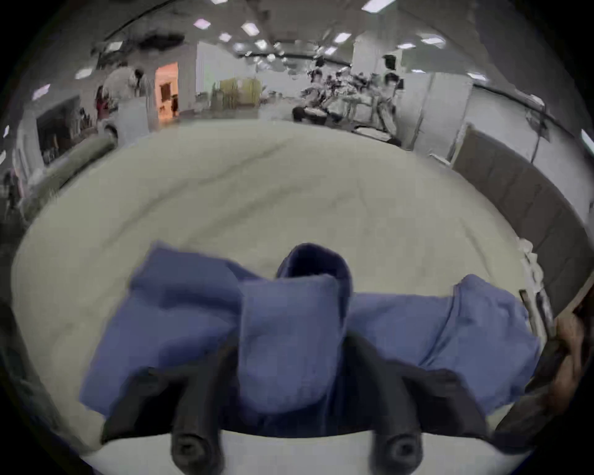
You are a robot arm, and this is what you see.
Query: Depth of point x=427, y=124 from the viewer?
Result: 6.8 feet.
Query: What's the z-distance of point x=428, y=130 from the camera?
Result: 6.8 feet.
Query: Guess how far point x=402, y=119 is from the lens.
Result: 8.9 feet.
Query: Say the depth of point x=409, y=116.
Result: 8.2 feet.
Query: Say how far point x=409, y=116 is from point x=428, y=130.
Result: 2.5 feet.
Query: Let me check the distance from point x=427, y=124 to point x=402, y=119.
Result: 2.8 feet.
